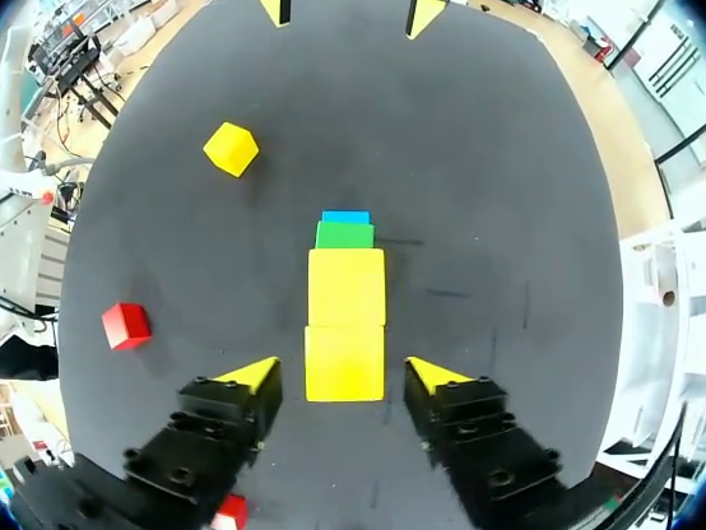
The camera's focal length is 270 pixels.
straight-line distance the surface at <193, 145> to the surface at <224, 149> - 7.1 cm.
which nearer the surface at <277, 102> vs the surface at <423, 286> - The surface at <423, 286>.
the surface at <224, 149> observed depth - 17.9 cm.
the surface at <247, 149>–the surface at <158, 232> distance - 10.9 cm.
